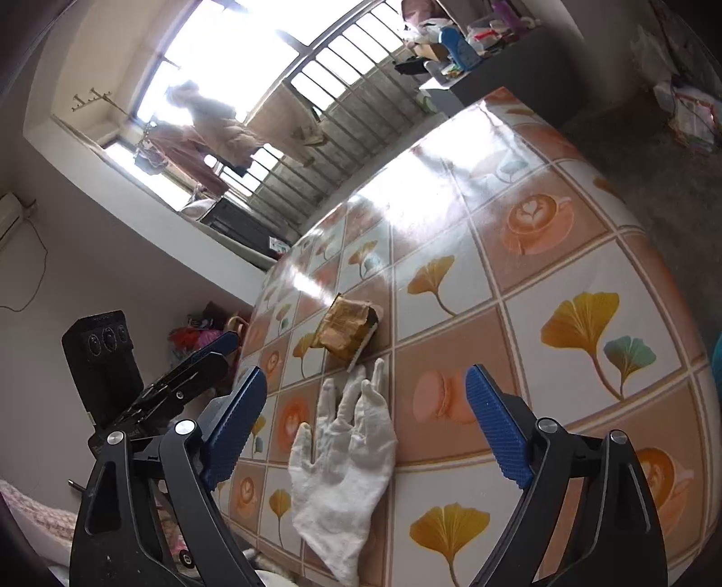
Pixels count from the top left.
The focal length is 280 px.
**I want to know how far point [514, 103] is from the camera. (Unit: mm)**
About 289mm from the camera.

**Does point [224, 418] sit beyond the 93mm mark from the camera? Reply YES or NO.**
NO

**Can you measure point [514, 173] to point [508, 235] in mm?**
roughly 75mm

**What's the range from the camera to point [508, 235] in mm?**
193mm from the camera.

**Looking at this photo, is point [519, 130] or point [312, 223] farther from where the picture was taken?**
My answer is point [312, 223].

